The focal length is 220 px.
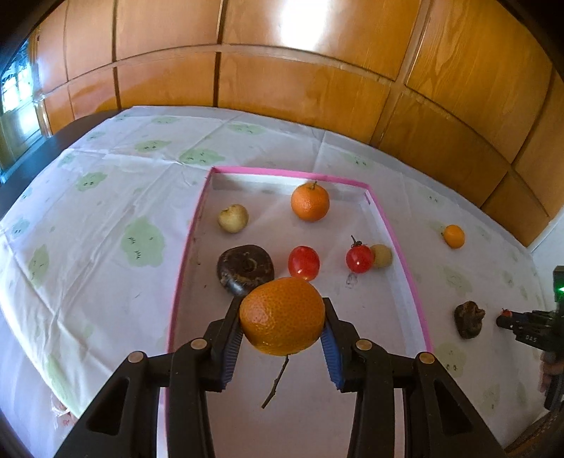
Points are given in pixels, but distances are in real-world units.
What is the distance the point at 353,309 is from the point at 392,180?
0.865 feet

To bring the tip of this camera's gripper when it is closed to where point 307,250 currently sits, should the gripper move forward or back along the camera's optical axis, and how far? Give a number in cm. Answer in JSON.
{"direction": "forward", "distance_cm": 4.1}

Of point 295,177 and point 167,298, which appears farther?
point 295,177

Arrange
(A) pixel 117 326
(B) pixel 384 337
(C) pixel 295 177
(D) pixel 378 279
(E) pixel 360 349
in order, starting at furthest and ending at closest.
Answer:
1. (C) pixel 295 177
2. (D) pixel 378 279
3. (B) pixel 384 337
4. (A) pixel 117 326
5. (E) pixel 360 349

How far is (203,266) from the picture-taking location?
17.3cm

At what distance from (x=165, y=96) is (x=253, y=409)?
2.142 ft

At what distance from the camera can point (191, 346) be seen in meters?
0.072

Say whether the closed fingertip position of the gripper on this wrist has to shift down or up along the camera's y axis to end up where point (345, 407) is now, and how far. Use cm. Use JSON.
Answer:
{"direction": "down", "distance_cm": 8.4}

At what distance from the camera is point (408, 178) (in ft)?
1.160

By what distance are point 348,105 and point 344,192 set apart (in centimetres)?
26.2

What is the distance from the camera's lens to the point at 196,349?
0.231 ft

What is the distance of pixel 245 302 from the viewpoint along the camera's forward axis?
0.327ft

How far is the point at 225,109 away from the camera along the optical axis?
402 millimetres

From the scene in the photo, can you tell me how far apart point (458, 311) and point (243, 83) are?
554 millimetres

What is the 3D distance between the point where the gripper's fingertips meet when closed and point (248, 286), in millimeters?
25

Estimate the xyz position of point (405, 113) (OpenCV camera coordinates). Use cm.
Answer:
(26.2, -27.6, 33.3)

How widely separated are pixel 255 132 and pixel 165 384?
37.4cm

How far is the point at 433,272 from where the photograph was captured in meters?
0.223

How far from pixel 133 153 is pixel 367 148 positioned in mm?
435

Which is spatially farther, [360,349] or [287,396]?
[287,396]

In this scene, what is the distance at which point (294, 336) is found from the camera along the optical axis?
0.086 m

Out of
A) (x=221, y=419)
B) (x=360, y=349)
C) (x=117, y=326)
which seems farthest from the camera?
(x=117, y=326)

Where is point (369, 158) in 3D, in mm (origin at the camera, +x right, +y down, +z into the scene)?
(168, -165, 359)

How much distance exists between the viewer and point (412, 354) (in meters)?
0.145

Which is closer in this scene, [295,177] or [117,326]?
[117,326]

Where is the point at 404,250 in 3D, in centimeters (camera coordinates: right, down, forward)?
(15.1, 0.5, 23.4)

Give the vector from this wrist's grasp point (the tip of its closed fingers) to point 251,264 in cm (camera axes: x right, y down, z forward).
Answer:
(-2.0, -2.1, 2.3)
